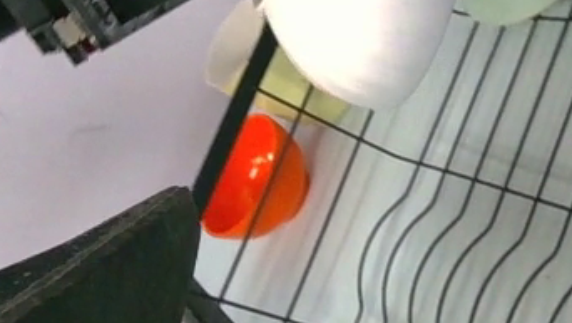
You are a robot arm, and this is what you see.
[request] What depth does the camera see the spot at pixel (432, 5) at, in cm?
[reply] Roughly 27.3 cm
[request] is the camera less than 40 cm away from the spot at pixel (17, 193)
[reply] Nope
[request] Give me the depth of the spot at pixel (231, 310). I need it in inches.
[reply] Roughly 26.2 in
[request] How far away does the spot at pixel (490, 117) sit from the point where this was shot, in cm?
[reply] Roughly 48.2 cm
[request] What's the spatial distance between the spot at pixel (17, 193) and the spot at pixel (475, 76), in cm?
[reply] Roughly 50.5 cm
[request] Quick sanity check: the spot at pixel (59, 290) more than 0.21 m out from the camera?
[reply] Nope
